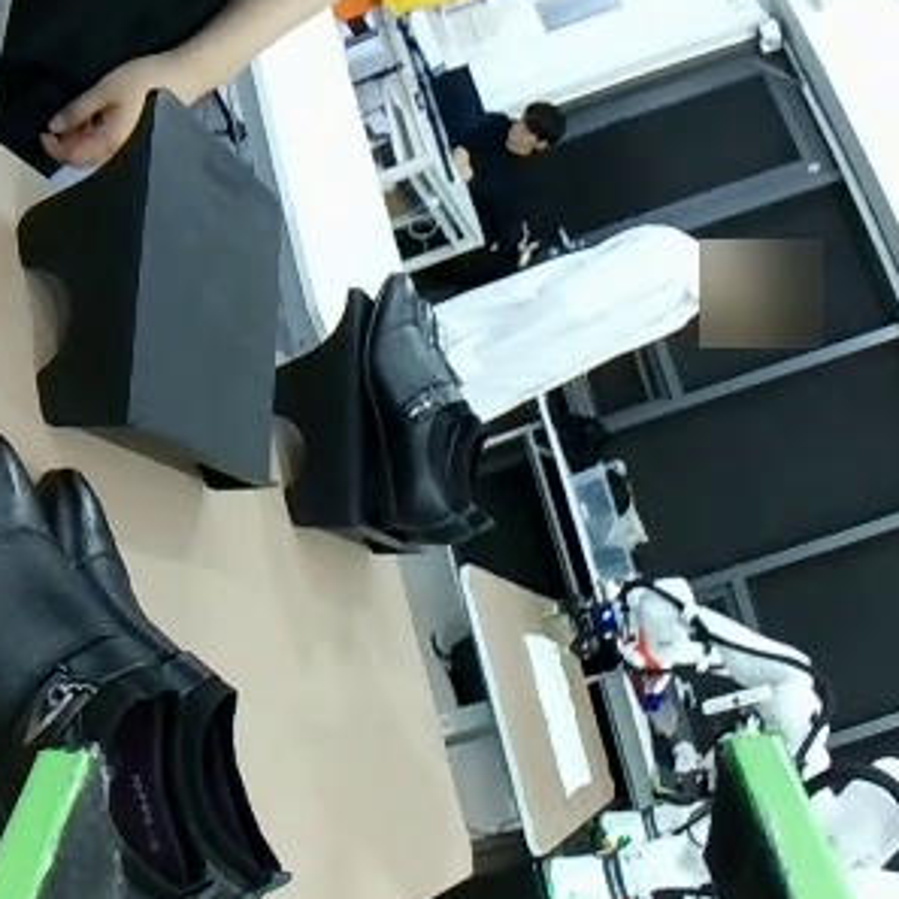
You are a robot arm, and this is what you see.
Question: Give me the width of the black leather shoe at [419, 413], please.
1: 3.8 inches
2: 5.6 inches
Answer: 1

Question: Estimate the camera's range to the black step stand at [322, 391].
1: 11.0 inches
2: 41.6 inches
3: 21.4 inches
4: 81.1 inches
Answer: 2

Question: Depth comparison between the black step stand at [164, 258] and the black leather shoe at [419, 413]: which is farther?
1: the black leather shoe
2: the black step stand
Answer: 1

